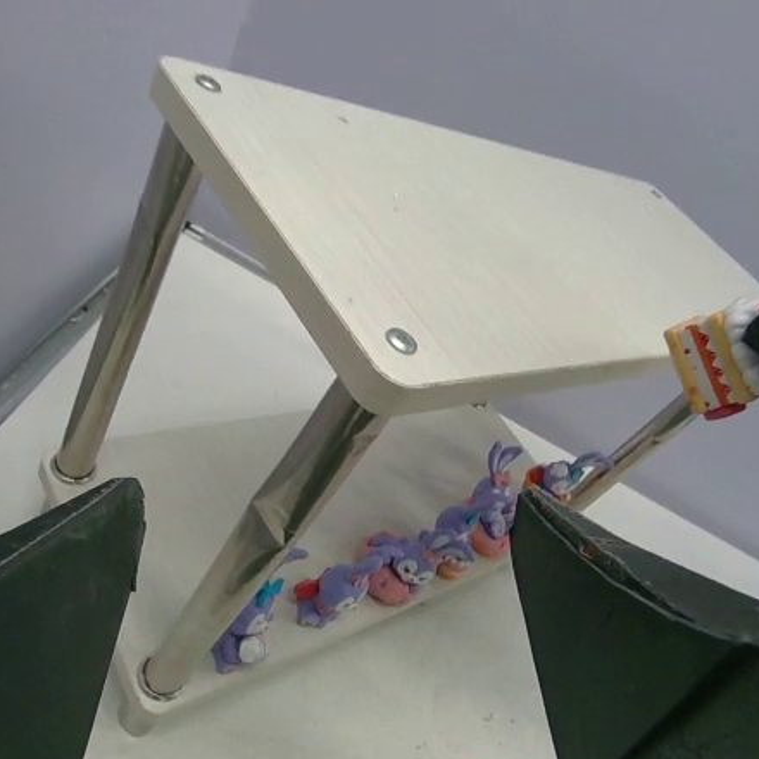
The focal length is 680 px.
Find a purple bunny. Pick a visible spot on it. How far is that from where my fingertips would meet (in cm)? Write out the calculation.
Where the fingertips would meet: pixel (325, 500), depth ≈ 14.9 cm
Purple bunny: pixel (335, 594), depth ≈ 45.0 cm
Forward = object depth − fingertip depth = 45.0 − 14.9 = 30.1 cm
Right of the fingertips ≈ -0.3 cm
Down from the fingertips ≈ 9.7 cm
Total distance = √(forward² + right² + down²) = √(30.1² + (-0.3)² + 9.7²) = 31.6 cm
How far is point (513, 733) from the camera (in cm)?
57.9
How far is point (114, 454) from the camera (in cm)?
49.5
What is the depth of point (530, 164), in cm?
46.4
